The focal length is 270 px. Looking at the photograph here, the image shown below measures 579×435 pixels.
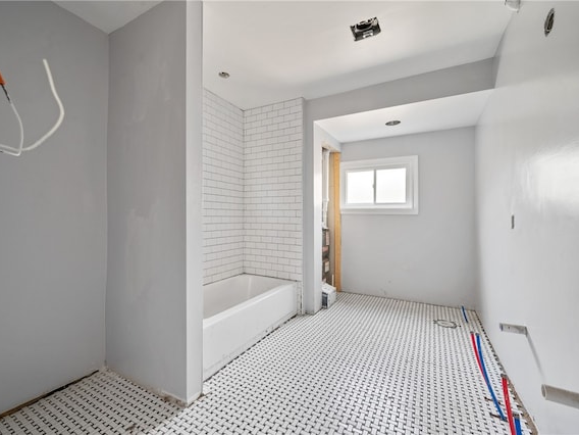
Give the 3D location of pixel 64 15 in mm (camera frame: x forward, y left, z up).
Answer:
(1716, 1477, 1322)

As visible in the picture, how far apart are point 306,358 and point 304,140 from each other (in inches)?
88.0

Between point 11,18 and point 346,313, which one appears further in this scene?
point 346,313

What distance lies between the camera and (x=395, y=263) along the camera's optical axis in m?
3.73

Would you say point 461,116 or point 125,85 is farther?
point 461,116

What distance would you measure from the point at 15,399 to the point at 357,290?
3.57m

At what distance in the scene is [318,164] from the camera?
324cm

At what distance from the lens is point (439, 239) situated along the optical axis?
349cm

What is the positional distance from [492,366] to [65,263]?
3.12m

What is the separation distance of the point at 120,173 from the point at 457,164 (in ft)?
11.7

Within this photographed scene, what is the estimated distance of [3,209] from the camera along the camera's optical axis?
4.78ft

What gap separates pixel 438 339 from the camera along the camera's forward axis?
2.53 meters

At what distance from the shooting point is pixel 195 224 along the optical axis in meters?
1.66

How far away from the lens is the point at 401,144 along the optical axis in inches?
145

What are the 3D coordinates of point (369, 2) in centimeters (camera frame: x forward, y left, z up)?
(172, -50, 135)

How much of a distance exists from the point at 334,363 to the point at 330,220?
2.32 m

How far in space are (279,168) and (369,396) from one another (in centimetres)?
235

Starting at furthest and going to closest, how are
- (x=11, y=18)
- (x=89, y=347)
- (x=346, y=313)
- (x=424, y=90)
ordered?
(x=346, y=313), (x=424, y=90), (x=89, y=347), (x=11, y=18)

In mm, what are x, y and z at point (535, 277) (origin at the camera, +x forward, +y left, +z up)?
(1407, -1230, -298)

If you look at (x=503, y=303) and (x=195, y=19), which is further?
(x=503, y=303)

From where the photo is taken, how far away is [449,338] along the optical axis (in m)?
2.56

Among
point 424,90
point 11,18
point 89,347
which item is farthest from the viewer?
point 424,90

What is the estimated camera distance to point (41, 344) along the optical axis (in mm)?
1609
